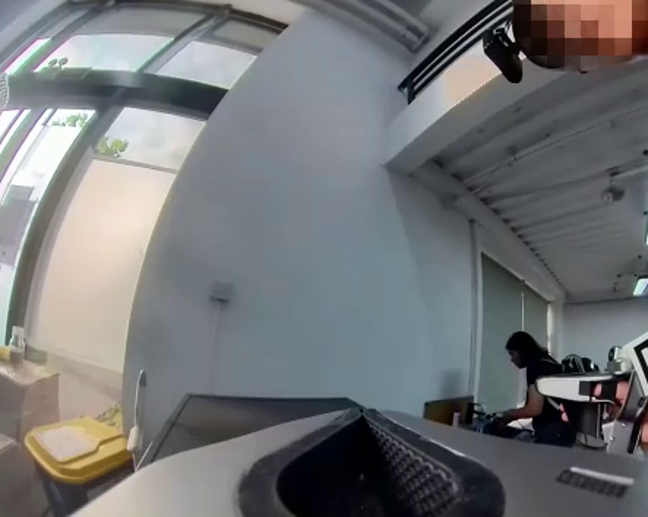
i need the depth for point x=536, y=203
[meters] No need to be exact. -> Around 1.71 m.
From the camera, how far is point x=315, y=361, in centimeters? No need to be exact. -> Looks like 104 cm.
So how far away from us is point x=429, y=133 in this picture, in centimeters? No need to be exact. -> Close to 127 cm.
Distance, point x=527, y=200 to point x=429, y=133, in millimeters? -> About 1483 mm.
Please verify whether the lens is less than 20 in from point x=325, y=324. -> no
